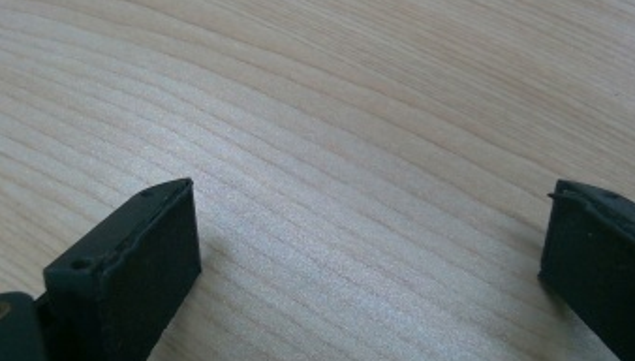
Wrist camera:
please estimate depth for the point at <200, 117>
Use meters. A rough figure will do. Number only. 0.12
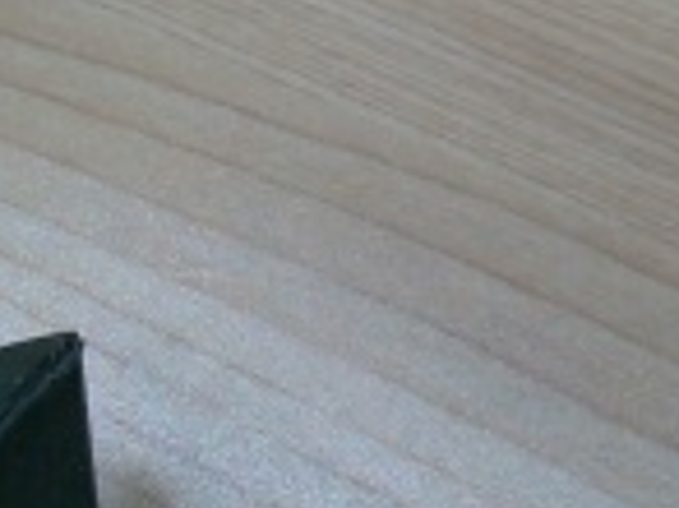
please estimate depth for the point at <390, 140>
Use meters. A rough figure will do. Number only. 0.13
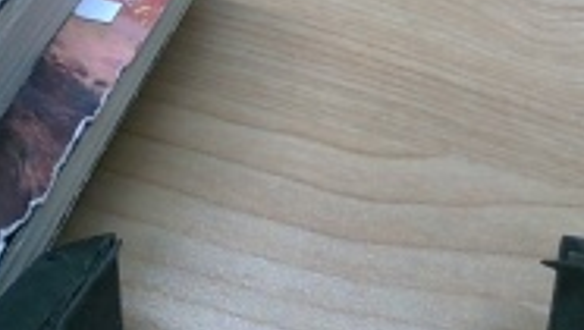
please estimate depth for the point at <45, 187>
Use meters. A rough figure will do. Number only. 0.09
